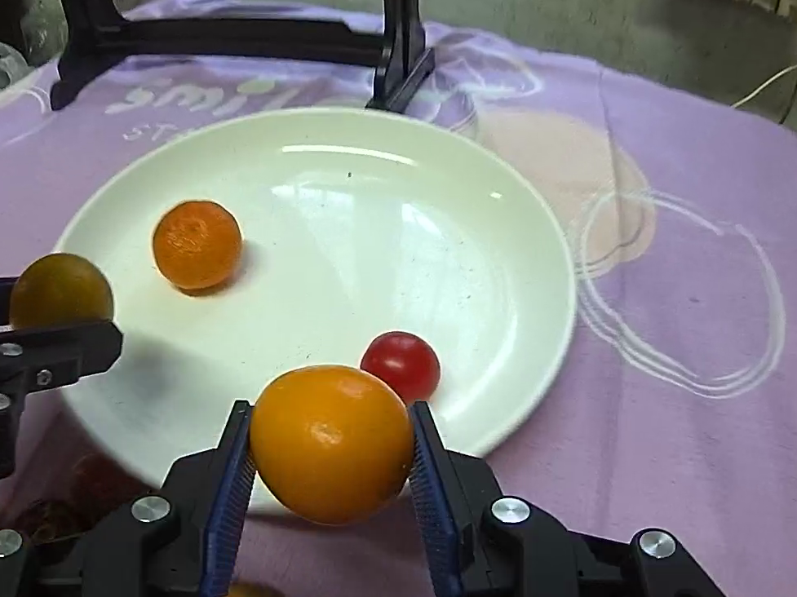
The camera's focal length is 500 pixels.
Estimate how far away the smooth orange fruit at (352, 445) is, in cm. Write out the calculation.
Actual size ≈ 3.5 cm
Opposite edges: (250, 445), (413, 445)
Size in the image = 413 − 250 = 163 px
Distance = focal length × actual size / size in the image = 500 × 3.5 / 163 = 10.7 cm
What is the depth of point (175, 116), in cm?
37.0
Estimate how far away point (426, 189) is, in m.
0.287
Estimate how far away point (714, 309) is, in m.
0.214
